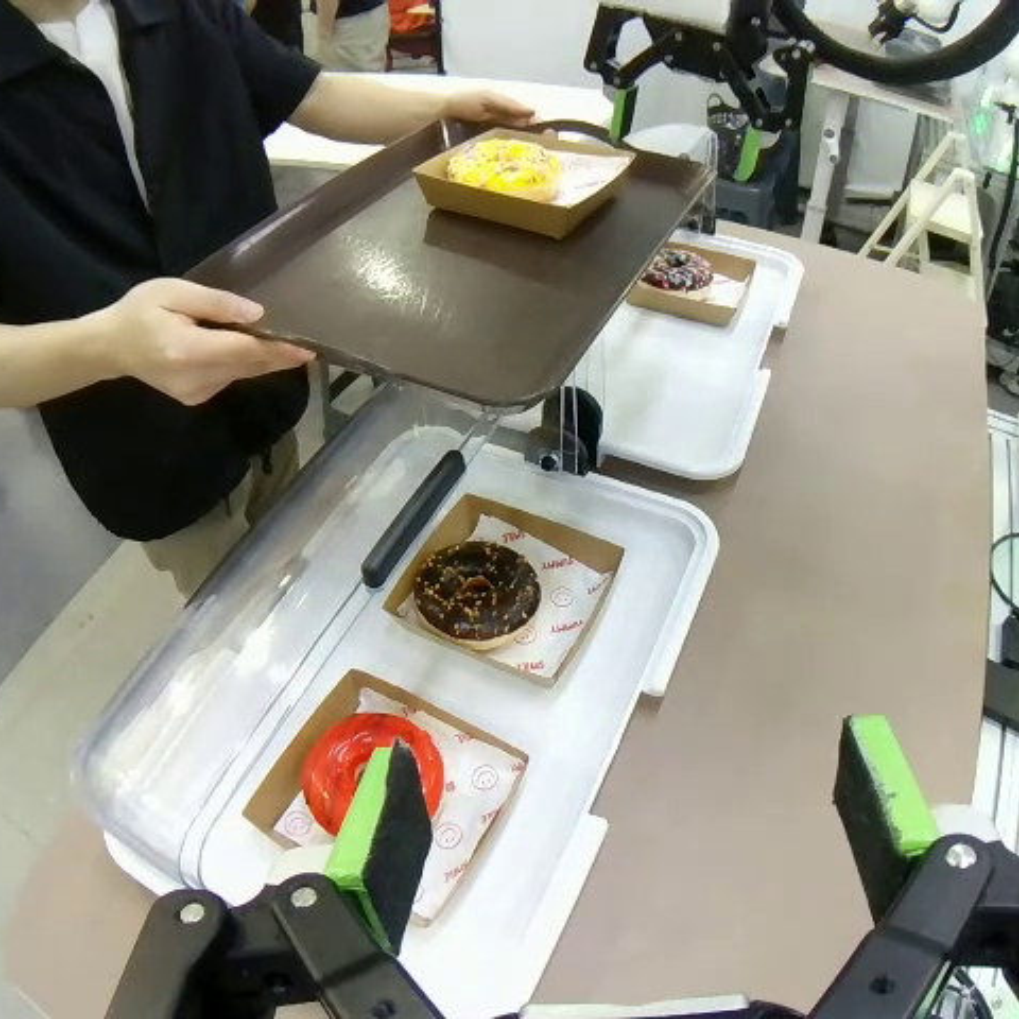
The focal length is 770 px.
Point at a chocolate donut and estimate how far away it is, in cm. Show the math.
Location: (474, 593)
Edge pixels: (423, 565), (530, 619)
Size in pixels = √((530 - 423)² + (619 - 565)²) = 120 px
Real size ≈ 9.1 cm
Distance = focal length × real size / size in pixels = 770 × 9.1 / 120 = 58.4 cm
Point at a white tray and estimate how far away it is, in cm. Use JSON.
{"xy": [480, 960], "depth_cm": 40.5}
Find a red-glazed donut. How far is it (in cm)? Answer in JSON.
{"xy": [334, 769], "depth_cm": 46.0}
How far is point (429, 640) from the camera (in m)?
0.548
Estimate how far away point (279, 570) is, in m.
0.573
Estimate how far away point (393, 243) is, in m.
0.551
